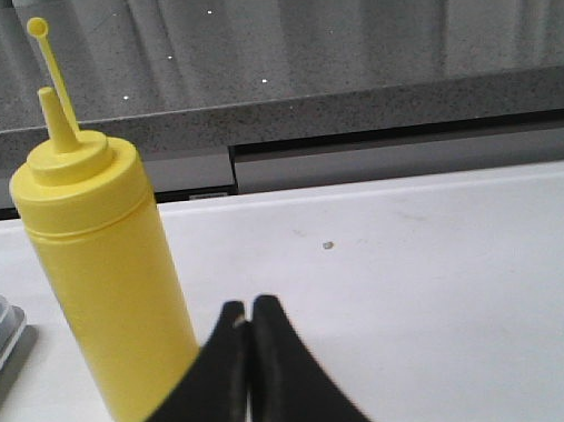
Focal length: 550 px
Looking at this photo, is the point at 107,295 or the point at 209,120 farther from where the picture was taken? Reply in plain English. The point at 209,120 sits farther back.
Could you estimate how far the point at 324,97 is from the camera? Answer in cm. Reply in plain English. Looks like 46.4 centimetres.
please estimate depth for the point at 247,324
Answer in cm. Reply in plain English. The depth is 9.9 centimetres.
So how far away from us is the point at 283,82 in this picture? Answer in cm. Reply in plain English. Close to 49.7 centimetres.
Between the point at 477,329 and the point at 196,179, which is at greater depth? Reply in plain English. The farther one is the point at 196,179.
